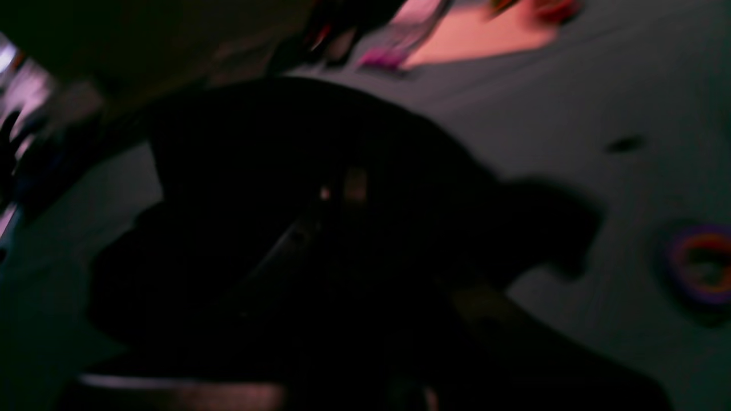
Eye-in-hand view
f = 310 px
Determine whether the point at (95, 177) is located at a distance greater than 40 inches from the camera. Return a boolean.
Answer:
false
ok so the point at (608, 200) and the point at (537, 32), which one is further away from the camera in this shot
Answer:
the point at (537, 32)
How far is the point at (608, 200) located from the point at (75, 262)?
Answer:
roughly 22.0 inches
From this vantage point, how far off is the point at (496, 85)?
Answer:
roughly 11.7 inches
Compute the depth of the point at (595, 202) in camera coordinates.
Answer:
roughly 8.7 inches
